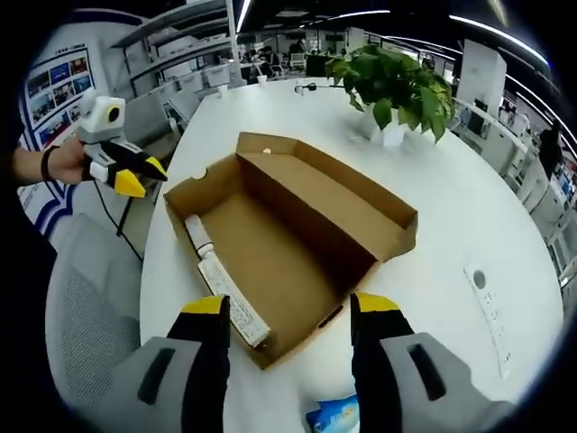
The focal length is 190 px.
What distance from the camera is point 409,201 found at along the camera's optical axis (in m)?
0.336

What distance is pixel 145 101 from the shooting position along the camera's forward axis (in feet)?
3.806

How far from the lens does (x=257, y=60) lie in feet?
12.911

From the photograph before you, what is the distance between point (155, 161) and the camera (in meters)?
0.226

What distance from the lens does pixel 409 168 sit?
41.0 cm

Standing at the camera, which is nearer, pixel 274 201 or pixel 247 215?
pixel 274 201

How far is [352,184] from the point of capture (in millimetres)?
333

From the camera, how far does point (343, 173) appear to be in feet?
1.124

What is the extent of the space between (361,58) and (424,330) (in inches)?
20.55

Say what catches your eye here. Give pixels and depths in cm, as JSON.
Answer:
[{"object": "long white label strip", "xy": [239, 308], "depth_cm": 17.4}]

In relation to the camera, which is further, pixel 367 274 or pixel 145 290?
pixel 145 290

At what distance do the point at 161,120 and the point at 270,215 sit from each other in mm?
1759

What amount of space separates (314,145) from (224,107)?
643 mm

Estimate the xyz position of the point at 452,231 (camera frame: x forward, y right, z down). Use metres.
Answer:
(0.278, 0.329, 0.038)

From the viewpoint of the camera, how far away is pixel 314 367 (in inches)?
6.85

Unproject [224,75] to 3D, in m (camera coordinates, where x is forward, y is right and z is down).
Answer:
(1.570, -0.703, -1.481)

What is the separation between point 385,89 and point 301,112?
1.306ft

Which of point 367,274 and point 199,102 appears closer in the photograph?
point 367,274
